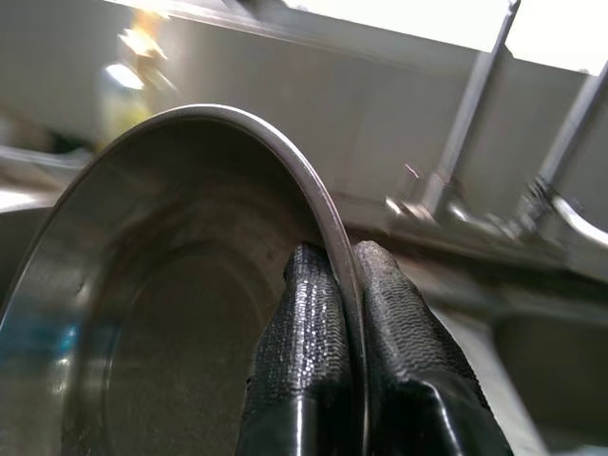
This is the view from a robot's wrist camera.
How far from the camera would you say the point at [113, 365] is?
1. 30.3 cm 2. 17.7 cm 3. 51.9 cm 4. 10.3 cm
2. 17.7 cm
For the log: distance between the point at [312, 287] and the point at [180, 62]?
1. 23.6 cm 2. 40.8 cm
2. 40.8 cm
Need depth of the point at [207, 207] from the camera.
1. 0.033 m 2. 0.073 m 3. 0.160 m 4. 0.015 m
3. 0.160 m
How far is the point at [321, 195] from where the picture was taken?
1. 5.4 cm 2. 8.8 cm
2. 8.8 cm
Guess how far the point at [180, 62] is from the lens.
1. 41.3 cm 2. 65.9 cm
1. 41.3 cm
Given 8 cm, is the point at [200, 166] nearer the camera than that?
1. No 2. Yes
1. No
